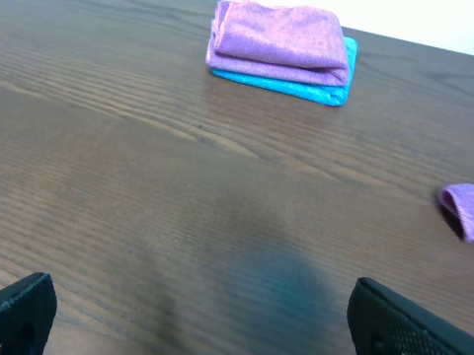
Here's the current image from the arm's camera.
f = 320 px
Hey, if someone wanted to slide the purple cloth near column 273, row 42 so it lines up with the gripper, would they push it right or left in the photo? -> left
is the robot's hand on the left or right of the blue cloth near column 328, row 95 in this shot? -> left
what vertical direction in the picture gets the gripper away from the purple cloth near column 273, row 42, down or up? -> down
